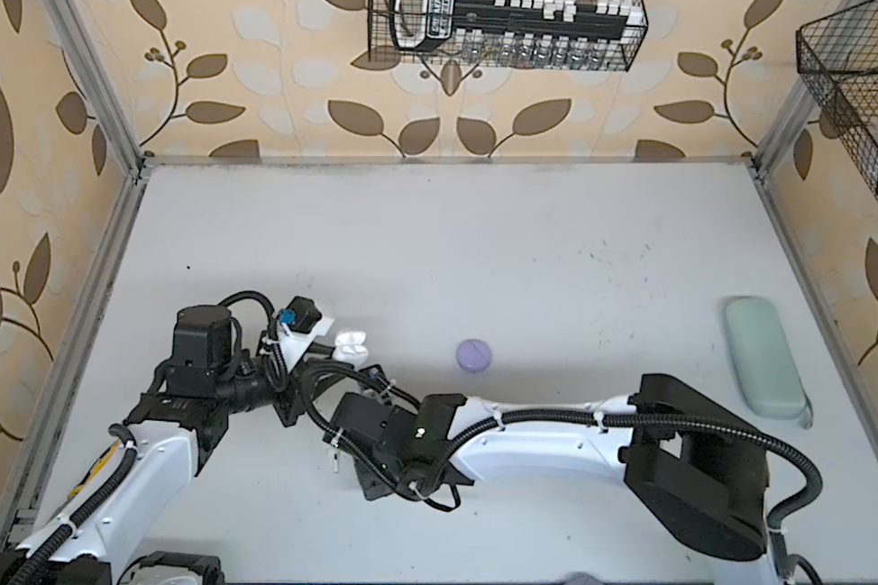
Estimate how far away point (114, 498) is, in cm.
50.4
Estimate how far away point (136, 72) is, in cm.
112.5
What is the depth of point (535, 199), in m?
1.182
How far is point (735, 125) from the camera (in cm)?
120.4
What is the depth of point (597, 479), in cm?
51.1
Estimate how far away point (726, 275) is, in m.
1.070
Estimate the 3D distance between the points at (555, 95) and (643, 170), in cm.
22.2
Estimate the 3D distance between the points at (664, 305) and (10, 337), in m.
0.957
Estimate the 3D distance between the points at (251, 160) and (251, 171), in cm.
3.3
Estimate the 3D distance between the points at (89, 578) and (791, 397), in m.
0.870
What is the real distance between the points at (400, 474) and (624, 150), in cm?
82.3
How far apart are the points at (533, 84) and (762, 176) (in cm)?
48.8
